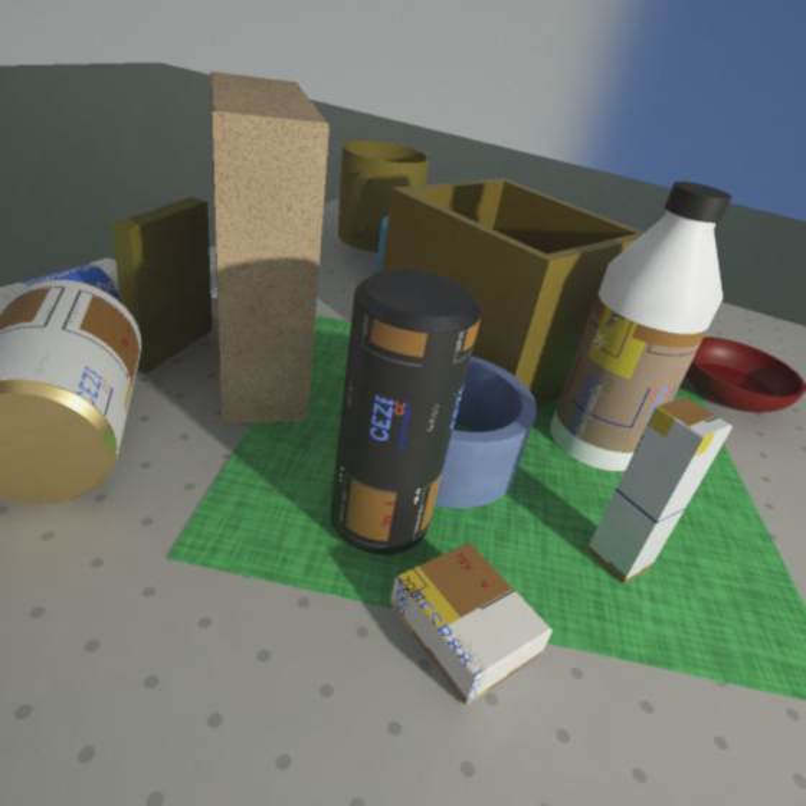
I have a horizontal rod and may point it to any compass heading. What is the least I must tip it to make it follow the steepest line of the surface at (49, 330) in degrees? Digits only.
8
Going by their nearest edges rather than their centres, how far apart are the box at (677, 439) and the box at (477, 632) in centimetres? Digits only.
6.9
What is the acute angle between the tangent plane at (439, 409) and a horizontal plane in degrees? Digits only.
90
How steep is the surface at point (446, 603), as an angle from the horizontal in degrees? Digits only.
0
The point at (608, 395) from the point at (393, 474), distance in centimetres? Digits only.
16.3
